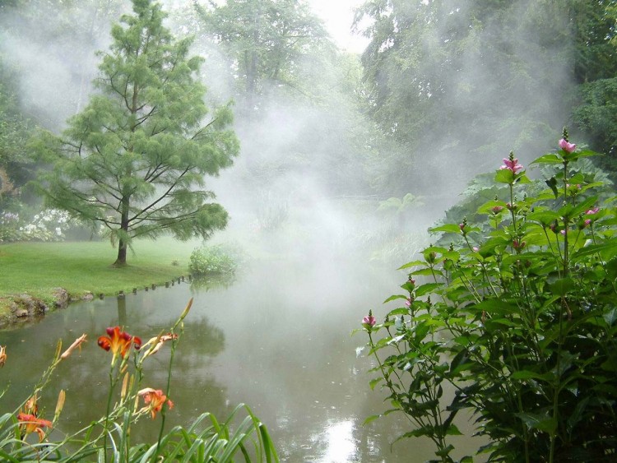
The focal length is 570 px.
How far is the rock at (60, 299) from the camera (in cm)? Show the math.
Edges: (61, 287), (61, 308)
Actual span ≈ 24.1 cm
Span in the image = 308 - 287 = 21 px
Depth = focal length * actual span / span in the image = 570 * 24.1 / 21 = 654.1 cm
